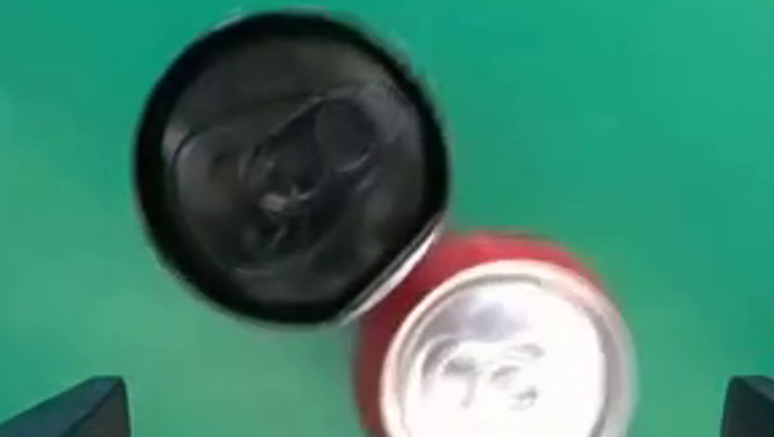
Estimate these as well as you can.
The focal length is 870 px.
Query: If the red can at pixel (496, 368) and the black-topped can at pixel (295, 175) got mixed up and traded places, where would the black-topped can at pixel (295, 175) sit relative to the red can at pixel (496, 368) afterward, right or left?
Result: right
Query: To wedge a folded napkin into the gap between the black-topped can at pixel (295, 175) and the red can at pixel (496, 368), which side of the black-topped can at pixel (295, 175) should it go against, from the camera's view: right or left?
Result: right
